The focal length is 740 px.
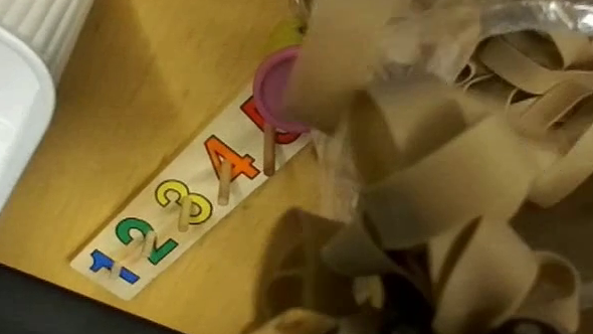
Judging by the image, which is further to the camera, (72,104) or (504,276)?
(72,104)

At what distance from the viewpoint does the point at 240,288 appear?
0.55 meters

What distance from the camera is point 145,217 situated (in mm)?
508

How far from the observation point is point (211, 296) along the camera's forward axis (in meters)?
0.55

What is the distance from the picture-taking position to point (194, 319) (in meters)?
0.56

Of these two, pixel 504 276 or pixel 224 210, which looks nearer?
pixel 504 276

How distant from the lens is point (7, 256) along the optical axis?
541 mm

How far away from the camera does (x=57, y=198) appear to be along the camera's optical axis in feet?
1.68

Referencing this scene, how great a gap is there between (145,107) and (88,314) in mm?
189

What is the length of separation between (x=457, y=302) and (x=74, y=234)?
445mm

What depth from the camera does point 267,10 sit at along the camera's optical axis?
1.420 feet

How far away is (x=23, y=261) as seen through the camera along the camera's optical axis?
1.780ft

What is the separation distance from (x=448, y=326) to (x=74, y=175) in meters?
0.42

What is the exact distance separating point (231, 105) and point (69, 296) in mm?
215

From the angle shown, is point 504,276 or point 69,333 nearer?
point 504,276

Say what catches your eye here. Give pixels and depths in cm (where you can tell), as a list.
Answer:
- held rubber bands (454, 181)
- pink-lidded tub (274, 89)
- number strip (193, 195): 49.7 cm

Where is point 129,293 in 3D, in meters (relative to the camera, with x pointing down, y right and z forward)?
(0.095, -0.125, 0.546)

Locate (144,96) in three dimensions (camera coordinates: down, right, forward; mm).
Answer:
(-44, -95, 468)
